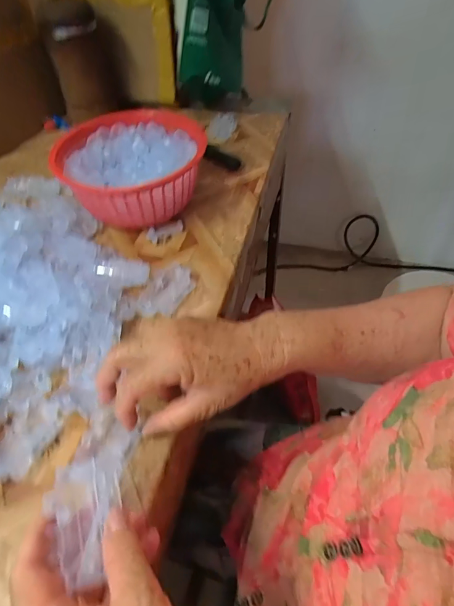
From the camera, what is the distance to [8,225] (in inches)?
17.55

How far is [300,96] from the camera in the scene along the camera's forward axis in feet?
3.803

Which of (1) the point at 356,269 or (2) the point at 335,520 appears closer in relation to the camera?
(2) the point at 335,520

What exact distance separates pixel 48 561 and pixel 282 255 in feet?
4.847

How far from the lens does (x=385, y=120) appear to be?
1.288m

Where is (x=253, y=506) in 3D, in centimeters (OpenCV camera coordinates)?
(2.7, 20.7, 40.9)

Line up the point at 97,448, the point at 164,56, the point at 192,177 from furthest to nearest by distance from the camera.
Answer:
the point at 164,56
the point at 192,177
the point at 97,448

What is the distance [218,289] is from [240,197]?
0.568 feet

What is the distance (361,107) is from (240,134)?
0.739 meters

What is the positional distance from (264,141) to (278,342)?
45.4 cm

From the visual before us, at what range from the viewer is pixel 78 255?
451mm

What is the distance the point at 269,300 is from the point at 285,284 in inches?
16.22

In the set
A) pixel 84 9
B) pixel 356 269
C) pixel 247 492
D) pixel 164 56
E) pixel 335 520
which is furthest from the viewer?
pixel 356 269

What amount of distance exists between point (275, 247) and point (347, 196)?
0.678 m

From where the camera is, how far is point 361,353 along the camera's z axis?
345 mm

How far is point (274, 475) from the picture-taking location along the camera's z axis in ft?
1.391

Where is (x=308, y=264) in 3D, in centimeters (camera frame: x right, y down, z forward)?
(32.4, -15.4, 161.4)

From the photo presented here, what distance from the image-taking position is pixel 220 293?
1.423ft

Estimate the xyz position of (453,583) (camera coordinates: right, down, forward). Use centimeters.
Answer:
(10.8, 13.4, 19.3)

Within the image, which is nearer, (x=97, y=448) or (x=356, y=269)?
(x=97, y=448)

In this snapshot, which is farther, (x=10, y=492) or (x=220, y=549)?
(x=220, y=549)

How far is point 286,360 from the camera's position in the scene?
0.318 metres

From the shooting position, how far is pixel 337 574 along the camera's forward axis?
0.850ft
